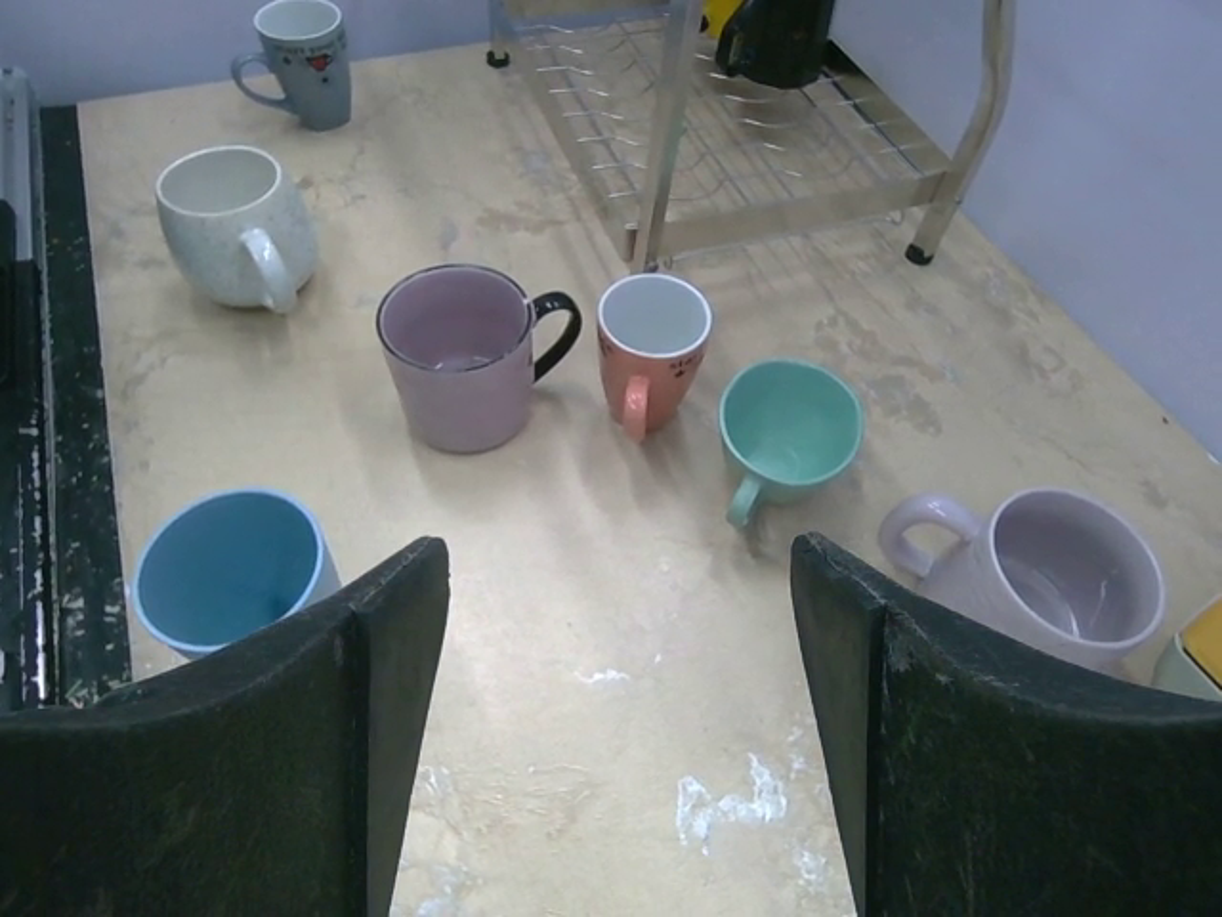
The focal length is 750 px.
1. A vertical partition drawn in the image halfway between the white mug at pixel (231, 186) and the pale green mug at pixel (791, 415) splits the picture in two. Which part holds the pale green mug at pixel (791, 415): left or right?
right
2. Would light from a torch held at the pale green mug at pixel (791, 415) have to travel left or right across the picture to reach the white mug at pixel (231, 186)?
left
